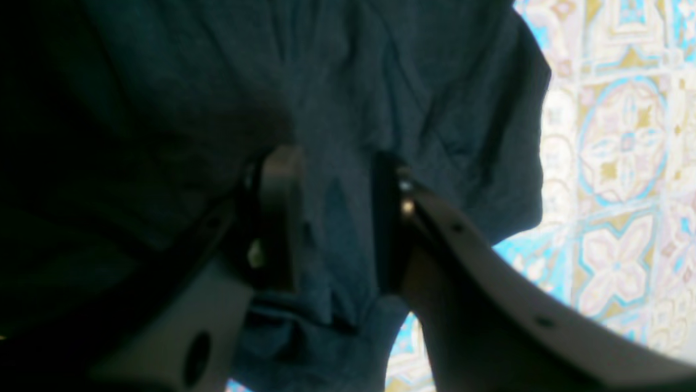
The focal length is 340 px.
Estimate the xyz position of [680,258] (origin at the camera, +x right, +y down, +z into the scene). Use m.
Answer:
(0.270, 0.051, 0.284)

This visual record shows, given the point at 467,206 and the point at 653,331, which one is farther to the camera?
the point at 653,331

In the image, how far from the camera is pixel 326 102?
0.169 m

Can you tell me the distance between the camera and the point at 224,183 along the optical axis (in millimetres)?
158

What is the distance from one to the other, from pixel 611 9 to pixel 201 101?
0.252 meters

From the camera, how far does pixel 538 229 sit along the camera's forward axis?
22.8 centimetres

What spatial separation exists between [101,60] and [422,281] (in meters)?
0.153

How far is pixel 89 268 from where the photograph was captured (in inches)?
5.71

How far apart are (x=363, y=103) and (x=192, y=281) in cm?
13.5

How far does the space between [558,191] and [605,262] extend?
0.076 metres

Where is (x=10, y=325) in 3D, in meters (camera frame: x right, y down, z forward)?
(-0.137, 0.053, 0.129)

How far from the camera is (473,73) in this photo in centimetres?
19.1

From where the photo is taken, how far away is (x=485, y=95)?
195mm

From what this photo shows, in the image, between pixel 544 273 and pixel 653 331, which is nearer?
pixel 544 273

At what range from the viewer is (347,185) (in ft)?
0.592

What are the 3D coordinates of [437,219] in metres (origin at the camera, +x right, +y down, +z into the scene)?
(0.021, 0.006, 0.081)

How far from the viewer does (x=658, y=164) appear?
0.255 m

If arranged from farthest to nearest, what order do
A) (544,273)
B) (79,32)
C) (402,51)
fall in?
(544,273), (402,51), (79,32)

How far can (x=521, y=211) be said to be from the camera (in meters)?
0.218

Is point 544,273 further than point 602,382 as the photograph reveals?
Yes

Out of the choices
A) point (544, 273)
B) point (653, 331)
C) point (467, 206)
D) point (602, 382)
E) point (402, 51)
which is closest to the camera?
point (602, 382)

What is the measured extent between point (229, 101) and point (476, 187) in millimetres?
147

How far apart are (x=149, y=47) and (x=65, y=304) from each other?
116 mm
